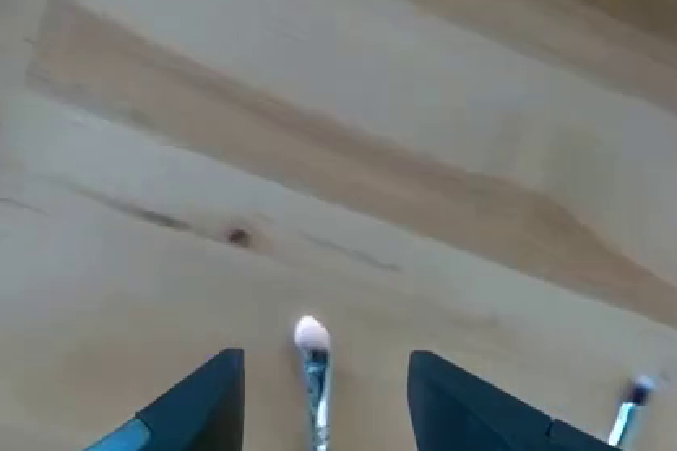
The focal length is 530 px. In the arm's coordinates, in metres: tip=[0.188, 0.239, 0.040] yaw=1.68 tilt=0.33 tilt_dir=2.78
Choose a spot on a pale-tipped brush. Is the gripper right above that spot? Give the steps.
Pale-tipped brush: pixel (319, 437)
Where the gripper would land: (306, 350)
Gap right in the picture ≈ 0.003 m
Gap up in the picture ≈ -0.025 m
Picture right, in the arm's axes = (cos(yaw), sin(yaw)) = (cos(1.68), sin(1.68)) = (-0.109, 0.994)
Picture up, in the arm's axes = (-sin(yaw), cos(yaw)) = (-0.994, -0.109)
Move = gap right × picture right + gap up × picture up = 0.003 × (-0.109, 0.994) + (-0.025) × (-0.994, -0.109) = (0.025, 0.006) m
New position = tip + move = (0.188, 0.239) + (0.025, 0.006) = (0.213, 0.245) m
Distance to move = √(0.025² + 0.006²) = 0.026 m
Lined up (within 0.02 m)? 0.026 ≥ 0.02, so no
